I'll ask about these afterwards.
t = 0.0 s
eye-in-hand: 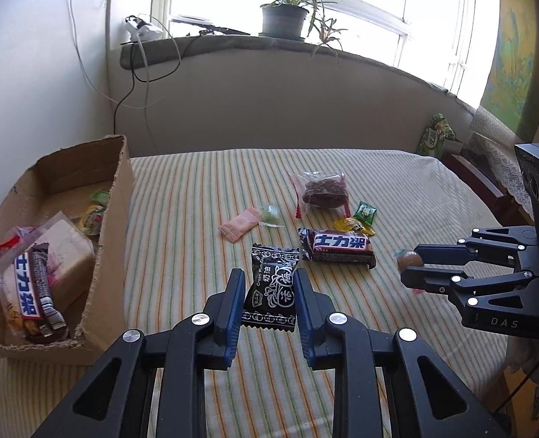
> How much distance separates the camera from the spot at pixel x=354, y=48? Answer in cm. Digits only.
115.9
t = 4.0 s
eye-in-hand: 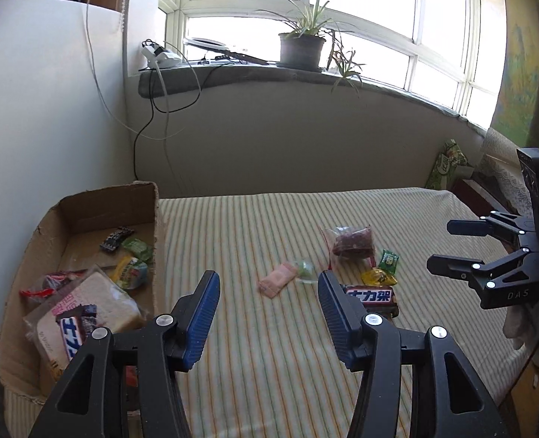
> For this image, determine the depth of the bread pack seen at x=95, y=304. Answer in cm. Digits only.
14.9
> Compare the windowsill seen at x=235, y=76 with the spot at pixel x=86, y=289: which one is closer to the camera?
spot at pixel x=86, y=289
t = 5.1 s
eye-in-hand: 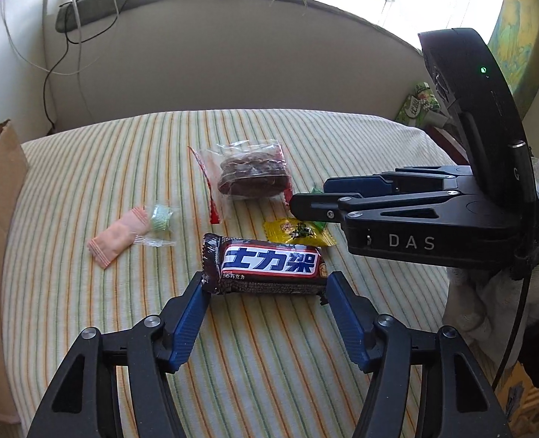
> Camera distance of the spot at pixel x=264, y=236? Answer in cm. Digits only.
15.8
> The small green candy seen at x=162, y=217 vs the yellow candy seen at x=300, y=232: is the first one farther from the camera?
No
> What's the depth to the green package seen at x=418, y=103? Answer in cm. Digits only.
66.0
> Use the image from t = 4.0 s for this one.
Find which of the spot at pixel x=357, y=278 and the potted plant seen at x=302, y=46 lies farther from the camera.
potted plant seen at x=302, y=46
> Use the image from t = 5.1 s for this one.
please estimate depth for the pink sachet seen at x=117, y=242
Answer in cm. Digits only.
12.6
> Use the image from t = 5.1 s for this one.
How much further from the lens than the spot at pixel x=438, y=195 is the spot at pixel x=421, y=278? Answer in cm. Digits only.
7.6
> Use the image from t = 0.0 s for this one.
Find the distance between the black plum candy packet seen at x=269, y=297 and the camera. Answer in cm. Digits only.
10.8
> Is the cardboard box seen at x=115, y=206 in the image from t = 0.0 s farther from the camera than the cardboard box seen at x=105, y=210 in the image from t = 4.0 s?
No
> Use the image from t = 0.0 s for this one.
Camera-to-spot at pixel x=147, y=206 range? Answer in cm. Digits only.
23.9
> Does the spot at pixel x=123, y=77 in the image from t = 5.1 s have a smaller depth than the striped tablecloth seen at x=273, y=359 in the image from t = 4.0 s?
No
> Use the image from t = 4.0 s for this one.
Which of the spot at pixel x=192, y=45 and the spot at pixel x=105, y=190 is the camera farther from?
spot at pixel x=192, y=45
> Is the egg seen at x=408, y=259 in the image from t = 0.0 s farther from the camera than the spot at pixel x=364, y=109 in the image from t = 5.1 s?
No
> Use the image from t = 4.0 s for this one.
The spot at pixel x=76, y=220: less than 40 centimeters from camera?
Yes
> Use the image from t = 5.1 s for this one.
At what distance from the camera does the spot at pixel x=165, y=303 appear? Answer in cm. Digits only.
11.5
